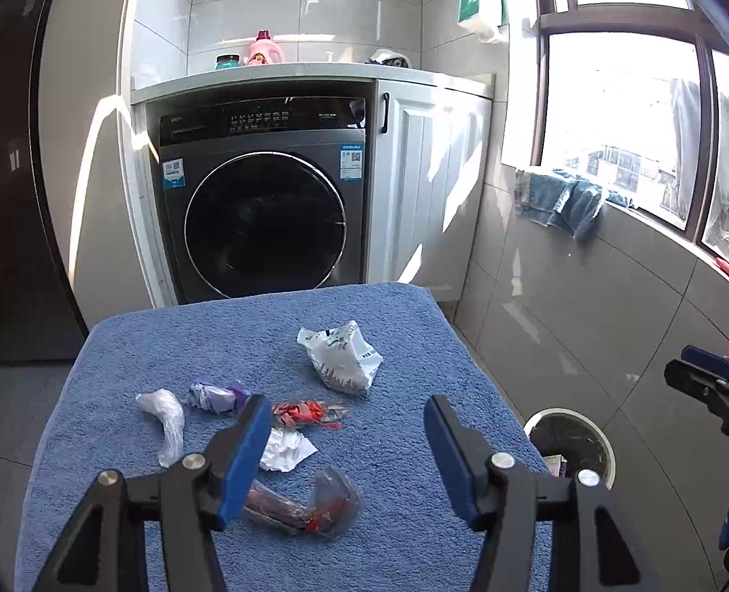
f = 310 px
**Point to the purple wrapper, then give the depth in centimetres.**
[215, 396], 28.5 centimeters

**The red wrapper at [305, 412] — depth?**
approximately 28.4 centimeters

